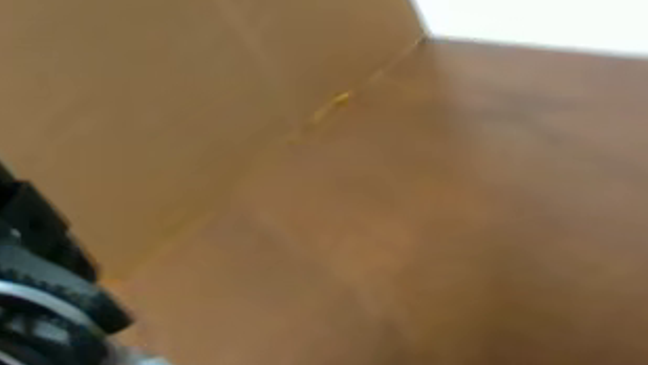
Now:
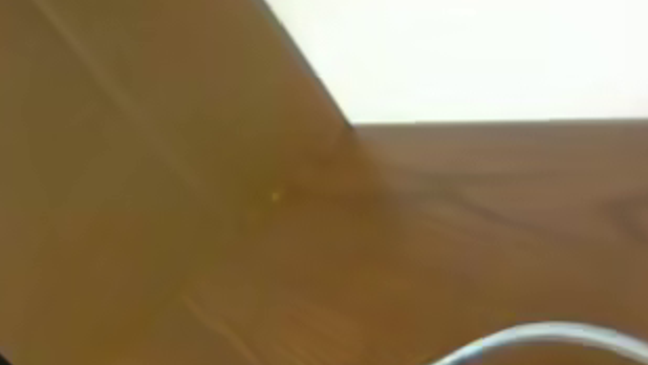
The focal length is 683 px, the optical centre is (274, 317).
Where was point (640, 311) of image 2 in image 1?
out of view
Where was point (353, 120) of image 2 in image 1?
[433, 31]
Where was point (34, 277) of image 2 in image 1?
[96, 150]
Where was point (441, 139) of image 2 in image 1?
[523, 59]
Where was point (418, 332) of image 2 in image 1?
[470, 247]
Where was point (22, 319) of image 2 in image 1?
[79, 190]
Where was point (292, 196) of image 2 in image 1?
[360, 101]
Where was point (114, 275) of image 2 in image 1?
[173, 159]
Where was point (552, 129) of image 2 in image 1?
[643, 60]
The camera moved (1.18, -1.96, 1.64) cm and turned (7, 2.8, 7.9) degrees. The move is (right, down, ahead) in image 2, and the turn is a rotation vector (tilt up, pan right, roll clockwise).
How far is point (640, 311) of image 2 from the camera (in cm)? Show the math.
In image 1: out of view, so can't triangulate
Depth ≈ 42.4 cm
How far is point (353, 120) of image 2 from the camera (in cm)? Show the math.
In image 1: (433, 31)
Lens distortion: small
With the camera's turn undone = (433, 31) rotated by (-7, -2.8, -7.9) degrees = (359, 111)
Parallax in y = 111 − 120 = -9 px, too small to triangulate
Depth ≈ 95.7 cm
